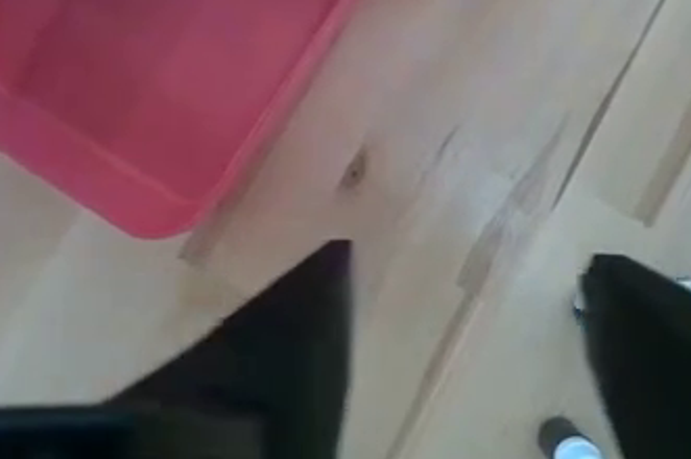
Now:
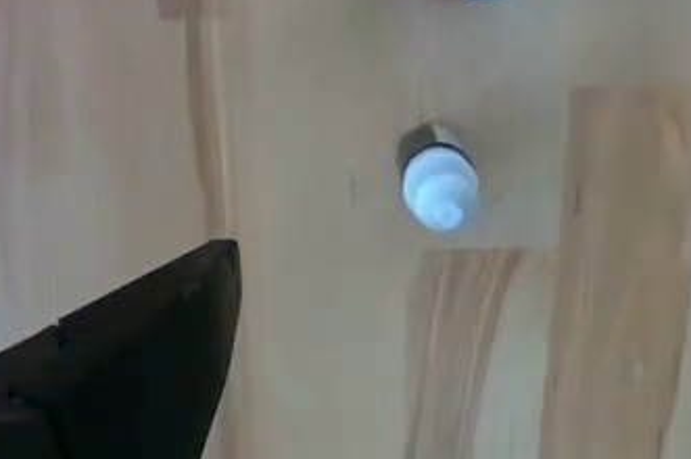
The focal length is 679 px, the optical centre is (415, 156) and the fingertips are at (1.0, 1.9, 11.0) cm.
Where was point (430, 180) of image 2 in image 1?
out of view
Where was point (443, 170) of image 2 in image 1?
[588, 453]
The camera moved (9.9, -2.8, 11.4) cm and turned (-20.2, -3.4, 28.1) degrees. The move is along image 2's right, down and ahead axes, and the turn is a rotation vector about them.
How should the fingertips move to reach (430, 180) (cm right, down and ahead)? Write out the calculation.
Same point in image 1: out of view, so can't triangulate
Estimated depth ≈ 15.4 cm
Right of the camera = (x - centre x) × depth / focal length = (430 - 415) × 15.4 / 679 = 0.3 cm
Down from the camera = (y - centre y) × depth / focal length = (180 - 156) × 15.4 / 679 = 0.5 cm
From the fingertips = (right, down, depth) - fingertips = (0.3, 0.5, 15.4) - (1.0, 1.9, 11.0) = (-0.7, -1.4, 4.4) cm
Between the fingers? no
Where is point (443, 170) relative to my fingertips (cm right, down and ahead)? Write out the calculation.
Same point in image 1: (588, 453)
Lens distortion: small
With the camera's turn undone = (588, 453) rotated by (20.2, 3.4, -28.1) degrees = (678, 91)
Shift in x = 678 - 443 = 235 px
Pixels from centre = 678 - 415 = 263 px
Depth = (focal length × move right - pixels from centre × move ahead) / shift = (679 × 9.9 - 263 × 11.4) / 235 = (6722.1 - 2998.2) / 235 = 3723.9 / 235 = 15.8 cm
Right of the camera = (x - centre x) × depth / focal length = (443 - 415) × 15.8 / 679 = 0.7 cm
Down from the camera = (y - centre y) × depth / focal length = (170 - 156) × 15.8 / 679 = 0.3 cm
From the fingertips = (right, down, depth) - fingertips = (0.7, 0.3, 15.8) - (1.0, 1.9, 11.0) = (-0.3, -1.6, 4.8) cm
Between the fingers? no
